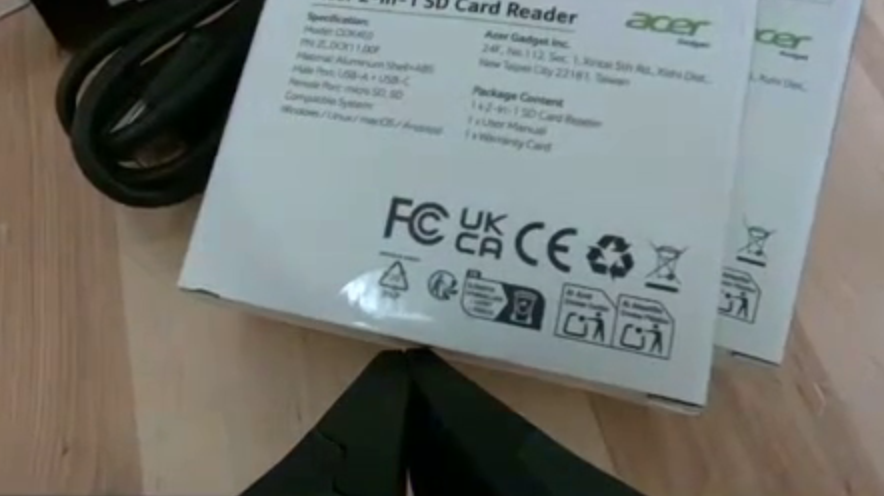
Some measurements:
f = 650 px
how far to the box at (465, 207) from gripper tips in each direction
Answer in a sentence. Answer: To bring the fingertips to the box at (465, 207), the gripper must move 0.8 centimeters to the right, 2.9 centimeters up and 0.3 centimeters forward.
